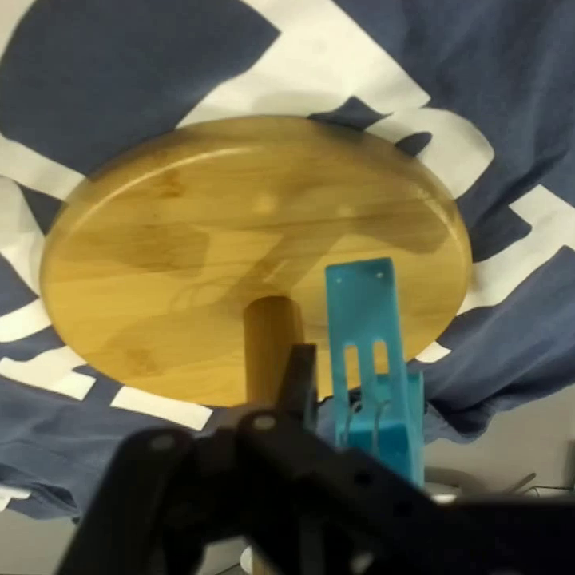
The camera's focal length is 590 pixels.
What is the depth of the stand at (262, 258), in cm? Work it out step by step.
Actual size ~ 15.1 cm
Endpoints: (41, 282), (468, 236)
Apparent size = sqrt((468 - 41)**2 + (282 - 236)**2) = 429 px
Distance from the camera = focal length * actual size / apparent size = 590 * 15.1 / 429 = 20.8 cm
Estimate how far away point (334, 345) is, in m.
0.184
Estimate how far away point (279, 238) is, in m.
0.200
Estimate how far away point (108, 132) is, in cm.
17.2
